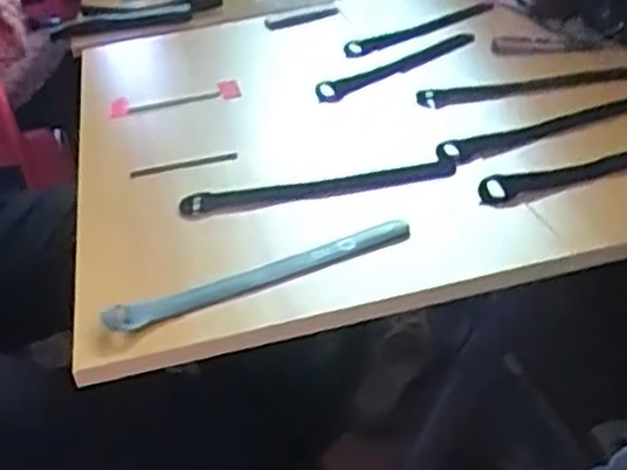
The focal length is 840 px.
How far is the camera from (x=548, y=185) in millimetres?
623

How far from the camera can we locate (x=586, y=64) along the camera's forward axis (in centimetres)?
89.4

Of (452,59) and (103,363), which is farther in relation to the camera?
(452,59)

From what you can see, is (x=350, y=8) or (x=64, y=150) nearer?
(x=350, y=8)

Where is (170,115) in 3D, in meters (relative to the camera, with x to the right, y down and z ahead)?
(-0.150, -0.126, 0.881)

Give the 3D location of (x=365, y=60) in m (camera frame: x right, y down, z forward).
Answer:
(0.060, -0.203, 0.974)

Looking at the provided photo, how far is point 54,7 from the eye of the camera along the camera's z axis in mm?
2204

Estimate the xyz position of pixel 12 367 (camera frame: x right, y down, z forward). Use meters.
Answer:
(-0.258, 0.114, 0.715)

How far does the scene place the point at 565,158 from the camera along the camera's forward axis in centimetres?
65.5

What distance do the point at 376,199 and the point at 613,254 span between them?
17.3cm

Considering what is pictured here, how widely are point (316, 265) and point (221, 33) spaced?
27.06 inches

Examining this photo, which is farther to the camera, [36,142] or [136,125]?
[36,142]

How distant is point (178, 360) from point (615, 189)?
340 millimetres

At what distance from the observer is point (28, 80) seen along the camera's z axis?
1.504 m

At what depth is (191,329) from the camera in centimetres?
48.7

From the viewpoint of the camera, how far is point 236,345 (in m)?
0.485

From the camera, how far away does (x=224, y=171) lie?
28.07 inches

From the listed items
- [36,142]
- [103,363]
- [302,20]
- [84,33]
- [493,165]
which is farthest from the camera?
[36,142]

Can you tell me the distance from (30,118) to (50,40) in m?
0.167

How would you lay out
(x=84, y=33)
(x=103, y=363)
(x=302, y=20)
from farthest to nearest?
(x=84, y=33)
(x=302, y=20)
(x=103, y=363)

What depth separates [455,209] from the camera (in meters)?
0.601

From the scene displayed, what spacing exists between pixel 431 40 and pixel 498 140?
14.58 inches

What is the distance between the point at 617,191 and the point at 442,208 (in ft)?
0.417
